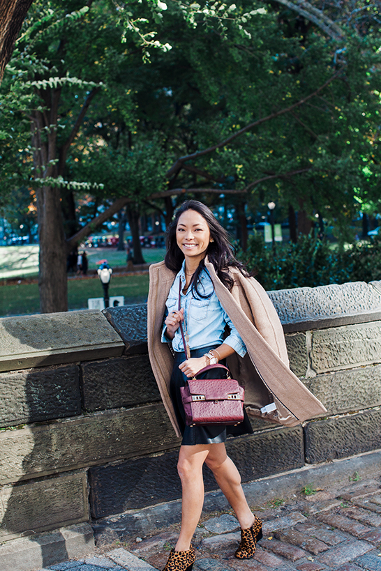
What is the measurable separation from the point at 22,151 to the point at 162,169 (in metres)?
4.85

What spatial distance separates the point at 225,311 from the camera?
3.16m

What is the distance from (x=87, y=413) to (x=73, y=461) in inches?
11.5

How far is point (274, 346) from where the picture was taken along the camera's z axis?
3.18 metres

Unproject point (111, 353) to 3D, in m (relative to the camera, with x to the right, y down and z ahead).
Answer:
(-0.49, 0.42, 3.57)

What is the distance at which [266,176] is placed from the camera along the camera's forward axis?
49.1 ft

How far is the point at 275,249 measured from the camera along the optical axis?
736cm

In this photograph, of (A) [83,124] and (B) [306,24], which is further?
(A) [83,124]

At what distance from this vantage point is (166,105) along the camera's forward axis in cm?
2068

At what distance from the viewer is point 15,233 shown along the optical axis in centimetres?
4499

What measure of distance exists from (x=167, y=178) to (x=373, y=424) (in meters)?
11.1

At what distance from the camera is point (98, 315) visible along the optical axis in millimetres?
3767

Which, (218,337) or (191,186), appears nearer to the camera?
(218,337)

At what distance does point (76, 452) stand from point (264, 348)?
1343mm

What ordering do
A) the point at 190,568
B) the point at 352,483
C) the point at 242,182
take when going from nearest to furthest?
the point at 190,568
the point at 352,483
the point at 242,182

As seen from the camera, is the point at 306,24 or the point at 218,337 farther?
the point at 306,24

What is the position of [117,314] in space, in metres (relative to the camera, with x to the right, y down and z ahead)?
(-0.48, 0.19, 3.78)

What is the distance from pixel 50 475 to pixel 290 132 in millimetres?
12660

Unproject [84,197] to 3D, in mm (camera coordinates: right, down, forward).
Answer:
(-7744, -6399, 42225)

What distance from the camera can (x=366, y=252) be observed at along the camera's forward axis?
730 centimetres

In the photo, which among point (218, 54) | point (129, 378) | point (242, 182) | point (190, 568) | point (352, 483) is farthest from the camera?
point (242, 182)

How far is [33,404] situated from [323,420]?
88.7 inches

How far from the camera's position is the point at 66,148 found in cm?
1423
